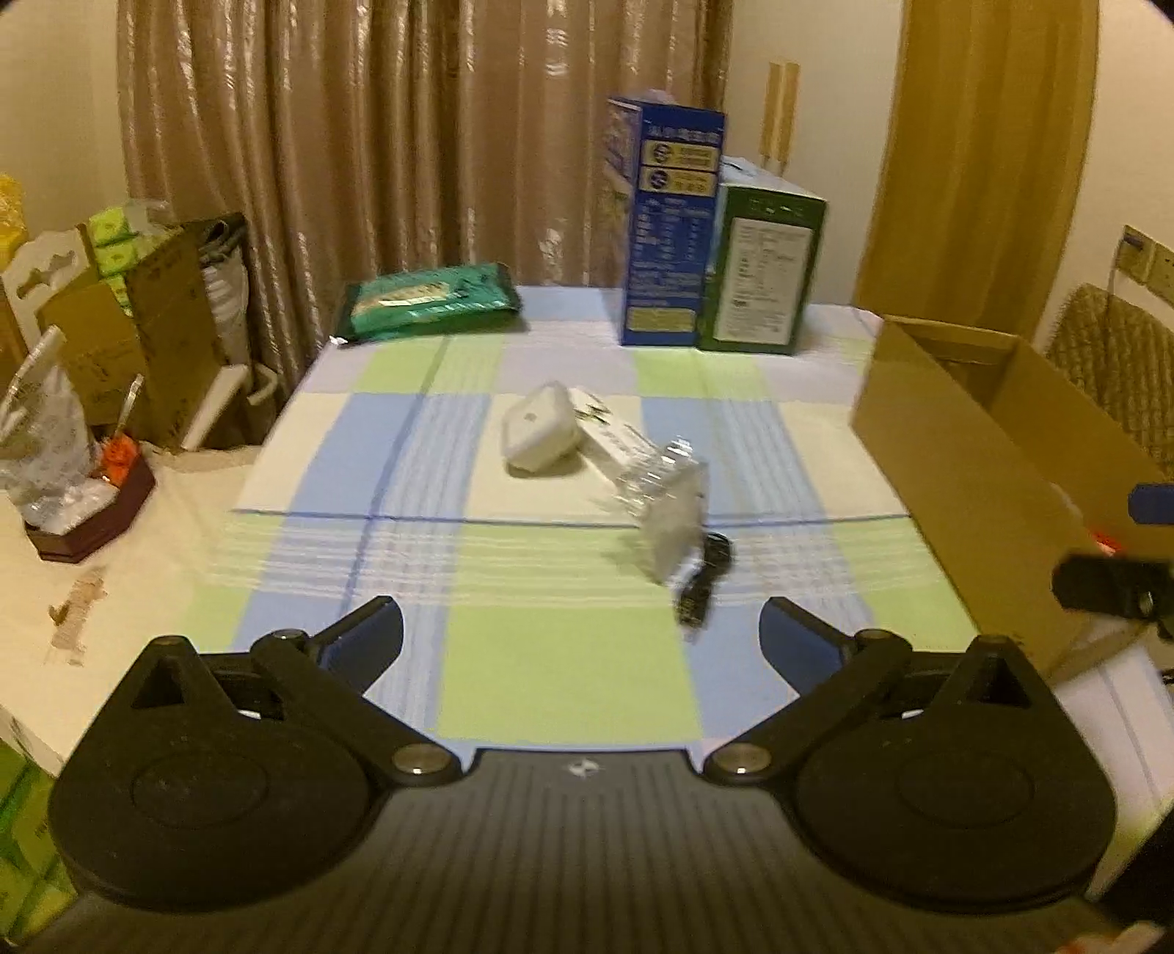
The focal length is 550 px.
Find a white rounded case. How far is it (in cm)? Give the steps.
Pixel: (536, 434)
Endpoints: (502, 456), (573, 408)
Size in the image = √((573 − 502)² + (456 − 408)²) = 86 px
Real size ≈ 6.5 cm
Distance = focal length × real size ÷ size in the image = 550 × 6.5 ÷ 86 = 41.6 cm
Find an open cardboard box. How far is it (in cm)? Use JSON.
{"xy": [976, 470], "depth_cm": 32.2}
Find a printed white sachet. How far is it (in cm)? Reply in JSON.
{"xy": [610, 434], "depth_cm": 43.5}
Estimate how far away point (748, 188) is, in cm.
48.3
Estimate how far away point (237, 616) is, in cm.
30.2
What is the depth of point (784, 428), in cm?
49.9
